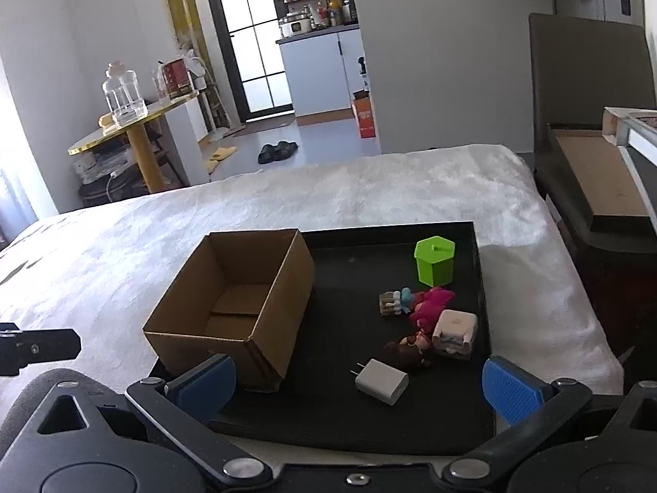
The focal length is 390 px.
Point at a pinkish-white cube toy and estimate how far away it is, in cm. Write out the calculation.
Location: (455, 331)
Endpoints: (449, 356), (459, 311)
Size in pixels = sqrt((459 - 449)^2 + (356 - 311)^2) = 46 px
Real size: about 5.1 cm
Distance = focal length * real size / size in pixels = 390 * 5.1 / 46 = 43.2 cm
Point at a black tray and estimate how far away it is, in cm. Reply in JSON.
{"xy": [347, 421], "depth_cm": 37.8}
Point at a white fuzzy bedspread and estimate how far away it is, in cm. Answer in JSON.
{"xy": [398, 183], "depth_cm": 80.9}
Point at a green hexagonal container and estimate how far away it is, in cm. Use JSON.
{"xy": [435, 261], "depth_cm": 48.8}
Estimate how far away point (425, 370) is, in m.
0.41
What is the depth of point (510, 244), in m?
0.56
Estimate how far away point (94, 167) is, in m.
1.64
